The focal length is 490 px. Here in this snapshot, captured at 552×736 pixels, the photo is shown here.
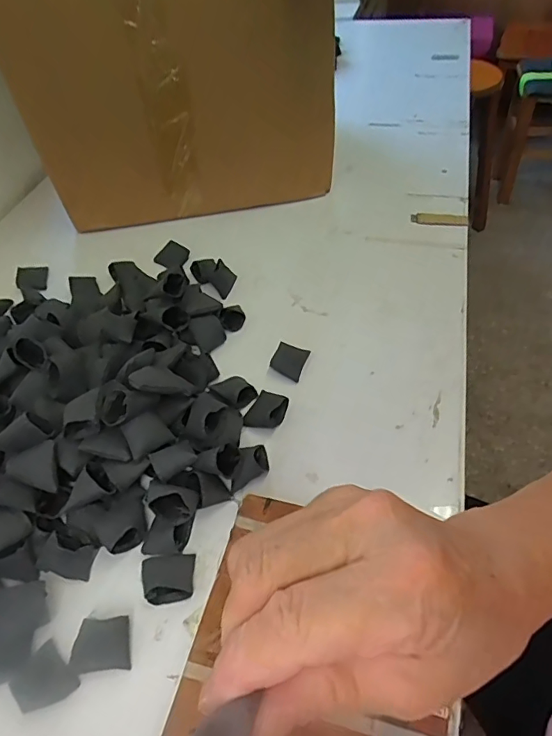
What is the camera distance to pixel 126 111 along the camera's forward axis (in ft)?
2.017

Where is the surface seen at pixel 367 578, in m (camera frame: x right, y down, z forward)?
(0.025, 0.058, 0.136)

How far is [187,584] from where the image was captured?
15.24 inches

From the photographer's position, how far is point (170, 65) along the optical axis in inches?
22.45

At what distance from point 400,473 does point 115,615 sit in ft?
0.852

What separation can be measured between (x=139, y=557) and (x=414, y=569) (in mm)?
334

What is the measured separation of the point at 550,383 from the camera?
1378 millimetres

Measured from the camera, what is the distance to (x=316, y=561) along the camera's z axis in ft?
0.478

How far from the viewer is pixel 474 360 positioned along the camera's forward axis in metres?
1.403

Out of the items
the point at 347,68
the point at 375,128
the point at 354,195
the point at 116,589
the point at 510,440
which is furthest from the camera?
the point at 510,440

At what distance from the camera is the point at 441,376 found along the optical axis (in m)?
0.509

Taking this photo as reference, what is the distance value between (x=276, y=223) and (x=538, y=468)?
38.33 inches

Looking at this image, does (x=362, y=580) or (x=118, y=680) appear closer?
(x=362, y=580)

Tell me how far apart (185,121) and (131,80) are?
73 millimetres

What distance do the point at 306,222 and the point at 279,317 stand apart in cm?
17.2

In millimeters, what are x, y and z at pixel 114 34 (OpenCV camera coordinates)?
(-178, -368, 545)

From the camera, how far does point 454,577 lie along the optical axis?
13.5cm

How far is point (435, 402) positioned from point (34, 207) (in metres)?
0.660

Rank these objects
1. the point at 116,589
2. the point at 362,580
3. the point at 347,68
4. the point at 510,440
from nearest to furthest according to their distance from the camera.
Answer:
the point at 362,580 < the point at 116,589 < the point at 347,68 < the point at 510,440

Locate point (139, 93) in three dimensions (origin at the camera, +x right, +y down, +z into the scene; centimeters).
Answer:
(-16.5, -33.1, 59.6)

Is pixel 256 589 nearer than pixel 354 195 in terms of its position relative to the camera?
Yes

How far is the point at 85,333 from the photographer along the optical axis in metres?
0.522

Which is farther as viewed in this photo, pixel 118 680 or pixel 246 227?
pixel 246 227
